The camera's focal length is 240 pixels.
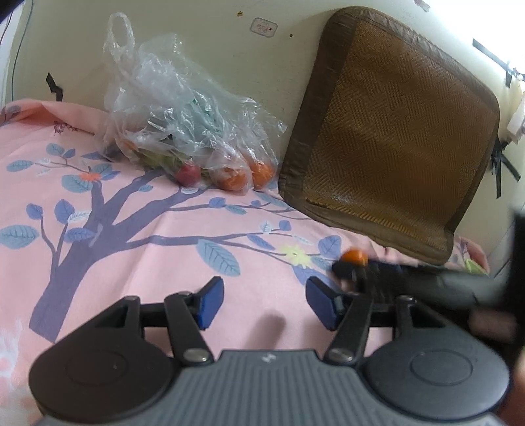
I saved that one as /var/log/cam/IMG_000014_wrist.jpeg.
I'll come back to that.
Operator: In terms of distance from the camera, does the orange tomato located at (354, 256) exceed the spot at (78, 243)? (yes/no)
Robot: Yes.
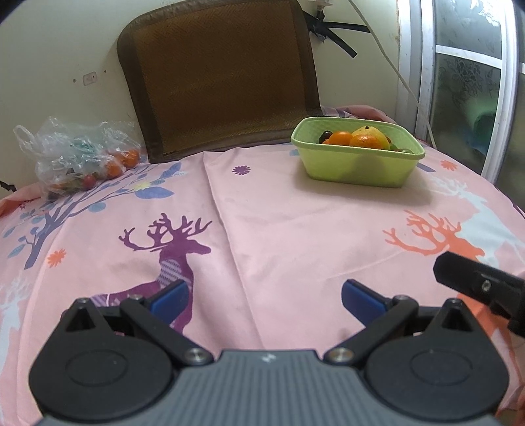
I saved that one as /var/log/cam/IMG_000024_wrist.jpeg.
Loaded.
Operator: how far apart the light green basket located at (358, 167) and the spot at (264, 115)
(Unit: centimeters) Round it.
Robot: About 30 centimetres apart.
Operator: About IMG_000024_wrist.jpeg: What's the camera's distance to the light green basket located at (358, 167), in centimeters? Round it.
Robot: Its depth is about 27 centimetres.
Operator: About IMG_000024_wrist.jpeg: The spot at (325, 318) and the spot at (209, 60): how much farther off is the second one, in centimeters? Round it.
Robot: Looks like 24 centimetres.
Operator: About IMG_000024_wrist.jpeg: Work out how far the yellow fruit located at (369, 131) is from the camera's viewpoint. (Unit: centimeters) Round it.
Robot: 29 centimetres or so.
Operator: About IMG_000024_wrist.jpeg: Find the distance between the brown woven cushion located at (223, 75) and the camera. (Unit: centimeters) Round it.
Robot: It's about 42 centimetres away.
